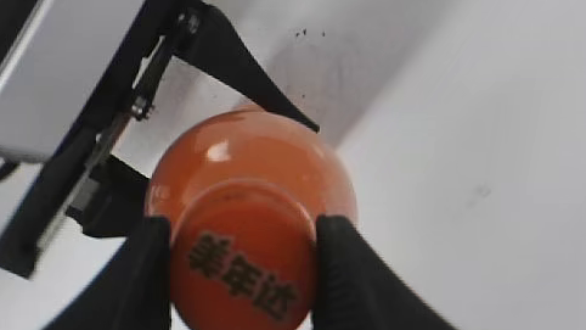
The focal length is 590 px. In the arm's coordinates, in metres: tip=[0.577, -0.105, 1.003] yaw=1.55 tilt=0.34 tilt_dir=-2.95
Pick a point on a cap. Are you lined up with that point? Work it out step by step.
Cap: pixel (242, 289)
Going straight down, the gripper lands at: (245, 266)
Gap right in the image ≈ 0.000 m
Gap up in the image ≈ -0.002 m
Image right, in the arm's axes = (cos(yaw), sin(yaw)) = (cos(1.55), sin(1.55)) = (0.021, 1.000)
Image up, in the arm's axes = (-sin(yaw), cos(yaw)) = (-1.000, 0.021)
Move = gap right * image right + gap up * image up = 0.000 * (0.021, 1.000) + (-0.002) * (-1.000, 0.021) = (0.002, 0.000) m
New position = tip + move = (0.577, -0.105) + (0.002, 0.000) = (0.579, -0.105) m
Length of the move = sqrt(0.002^2 + 0.000^2) = 0.002 m
Lined up (within 0.02 m)? 0.002 < 0.02, so yes
